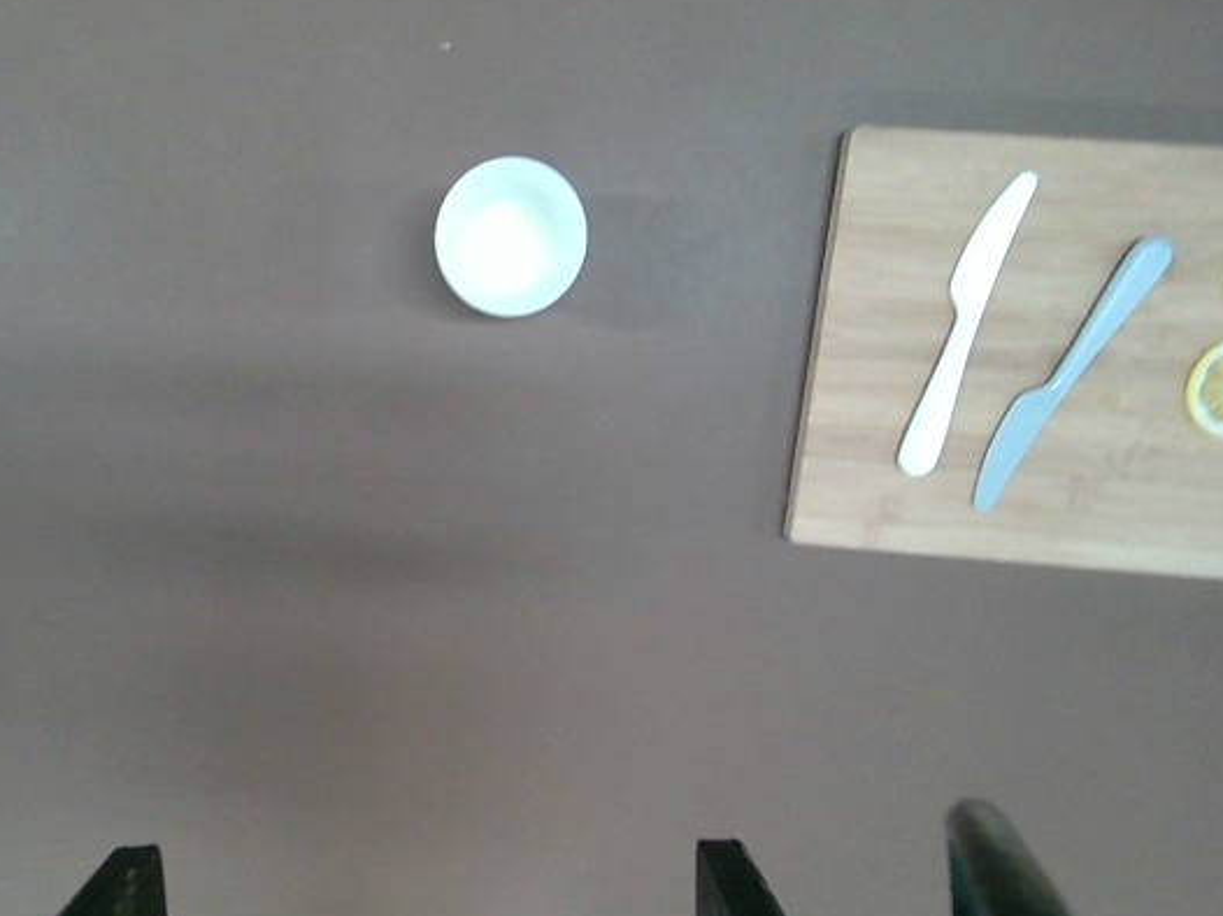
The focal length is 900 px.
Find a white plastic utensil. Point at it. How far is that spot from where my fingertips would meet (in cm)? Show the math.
Where the fingertips would meet: at (430, 854), depth ≈ 16.4 cm
White plastic utensil: at (982, 256), depth ≈ 50.3 cm
Ahead = object depth - fingertip depth = 50.3 - 16.4 = 33.9 cm
Right of the fingertips ≈ 28.9 cm
Down from the fingertips ≈ -21.2 cm
Straight-line distance = √(ahead² + right² + down²) = √(33.9² + 28.9² + (-21.2)²) = 49.3 cm
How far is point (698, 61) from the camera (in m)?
0.500
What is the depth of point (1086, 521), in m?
0.539
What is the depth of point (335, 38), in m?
0.509
